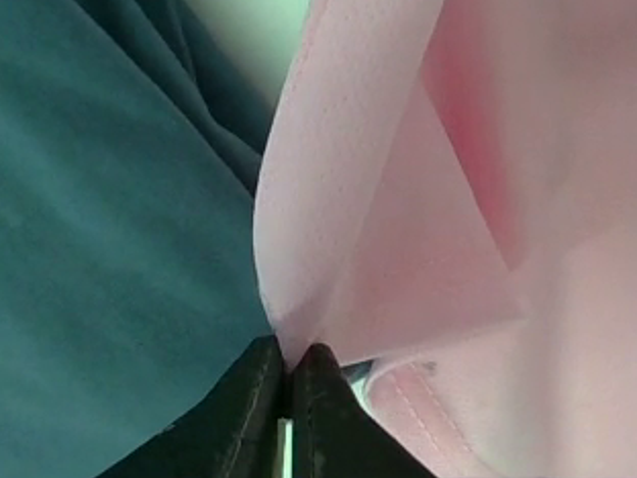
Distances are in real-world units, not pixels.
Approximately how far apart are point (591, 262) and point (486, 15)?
6.6cm

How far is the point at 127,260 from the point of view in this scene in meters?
0.189

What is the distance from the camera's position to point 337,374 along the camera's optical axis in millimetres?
119

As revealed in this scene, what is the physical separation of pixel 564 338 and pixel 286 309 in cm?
10.1

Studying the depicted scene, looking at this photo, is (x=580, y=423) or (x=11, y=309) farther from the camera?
(x=580, y=423)

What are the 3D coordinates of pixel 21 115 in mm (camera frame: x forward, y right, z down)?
(177, -66, -27)

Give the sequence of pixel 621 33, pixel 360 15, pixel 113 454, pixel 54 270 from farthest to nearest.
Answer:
pixel 113 454
pixel 54 270
pixel 621 33
pixel 360 15

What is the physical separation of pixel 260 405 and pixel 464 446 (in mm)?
153

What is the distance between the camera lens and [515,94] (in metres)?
0.188

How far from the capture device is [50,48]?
17.4 centimetres

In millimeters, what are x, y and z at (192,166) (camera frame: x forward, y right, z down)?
(186, -29, -17)

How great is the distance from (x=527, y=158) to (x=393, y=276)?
4.7cm

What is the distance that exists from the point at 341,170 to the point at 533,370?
0.359 ft

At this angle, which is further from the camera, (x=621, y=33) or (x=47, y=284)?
(x=47, y=284)

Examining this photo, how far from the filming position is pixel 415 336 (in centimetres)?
18.4

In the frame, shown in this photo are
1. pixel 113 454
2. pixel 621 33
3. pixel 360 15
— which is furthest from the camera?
pixel 113 454

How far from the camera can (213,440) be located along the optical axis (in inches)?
3.64

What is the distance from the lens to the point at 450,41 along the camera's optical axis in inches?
7.45

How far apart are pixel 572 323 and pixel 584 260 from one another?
20 millimetres

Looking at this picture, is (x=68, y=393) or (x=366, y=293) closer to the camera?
(x=366, y=293)

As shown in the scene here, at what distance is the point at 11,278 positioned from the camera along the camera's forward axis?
19.4 cm

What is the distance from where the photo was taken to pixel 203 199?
0.614 feet

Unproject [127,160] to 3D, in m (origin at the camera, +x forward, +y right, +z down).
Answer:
(0.182, -0.043, -0.018)
